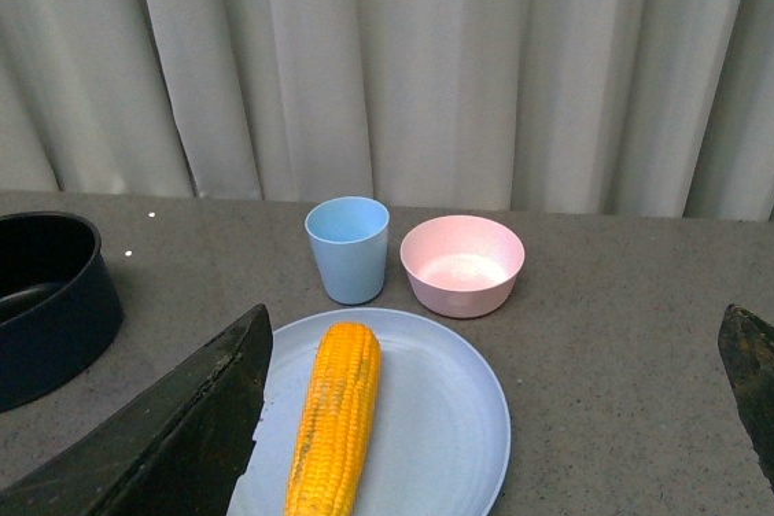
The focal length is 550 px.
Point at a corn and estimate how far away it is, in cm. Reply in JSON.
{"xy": [332, 415], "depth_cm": 36.4}
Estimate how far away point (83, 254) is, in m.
0.52
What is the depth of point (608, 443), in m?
0.40
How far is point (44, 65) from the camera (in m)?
0.63
